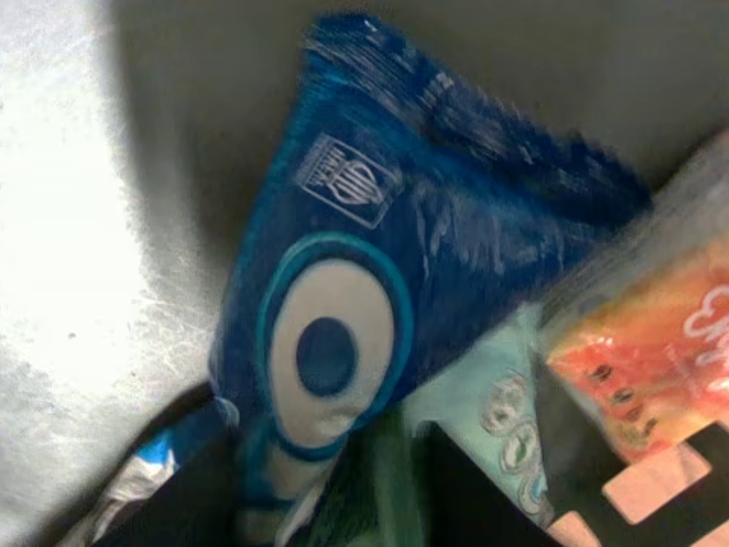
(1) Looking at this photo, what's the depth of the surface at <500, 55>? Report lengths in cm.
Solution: 10.1
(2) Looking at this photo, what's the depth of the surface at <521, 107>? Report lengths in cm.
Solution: 10.7
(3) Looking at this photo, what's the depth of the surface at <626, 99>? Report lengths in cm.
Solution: 11.3
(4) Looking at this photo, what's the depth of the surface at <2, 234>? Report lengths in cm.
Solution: 9.1
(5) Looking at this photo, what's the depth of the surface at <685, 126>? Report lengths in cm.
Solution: 12.0
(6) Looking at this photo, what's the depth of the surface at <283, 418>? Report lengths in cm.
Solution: 7.4
